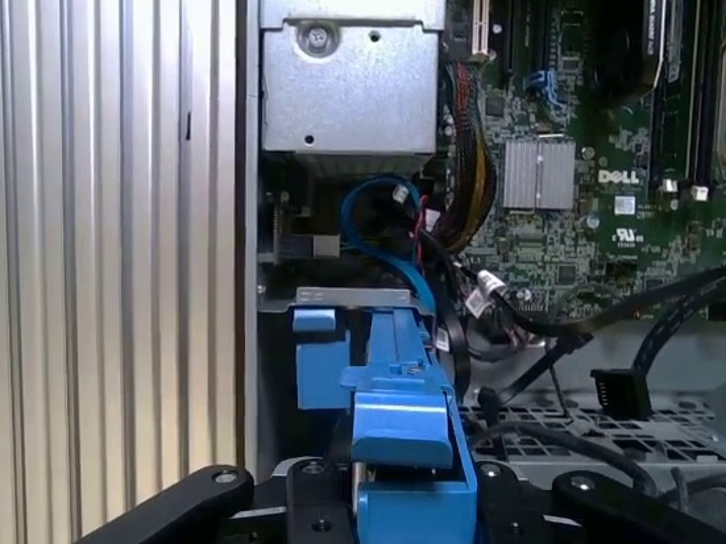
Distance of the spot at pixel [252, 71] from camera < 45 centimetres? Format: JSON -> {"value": true}
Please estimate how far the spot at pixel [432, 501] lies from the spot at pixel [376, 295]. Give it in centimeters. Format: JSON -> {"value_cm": 11}
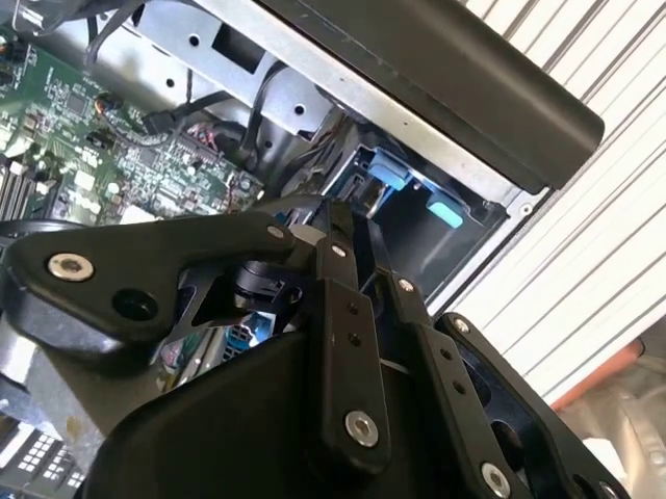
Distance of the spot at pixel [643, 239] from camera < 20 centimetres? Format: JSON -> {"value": false}
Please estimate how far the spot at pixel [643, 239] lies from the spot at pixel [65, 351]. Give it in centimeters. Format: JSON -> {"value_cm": 43}
